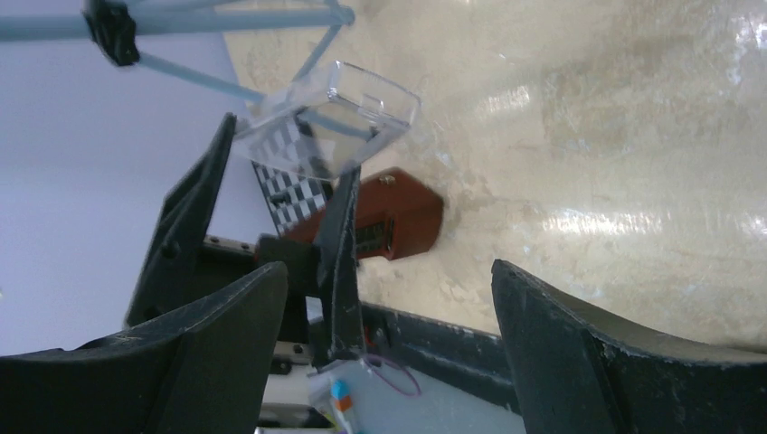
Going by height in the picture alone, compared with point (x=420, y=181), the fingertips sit lower.
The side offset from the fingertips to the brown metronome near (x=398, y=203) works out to 0.012 meters to the right.
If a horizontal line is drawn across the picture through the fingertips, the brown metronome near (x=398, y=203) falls above it.
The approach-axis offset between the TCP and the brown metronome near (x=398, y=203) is 0.272 meters.
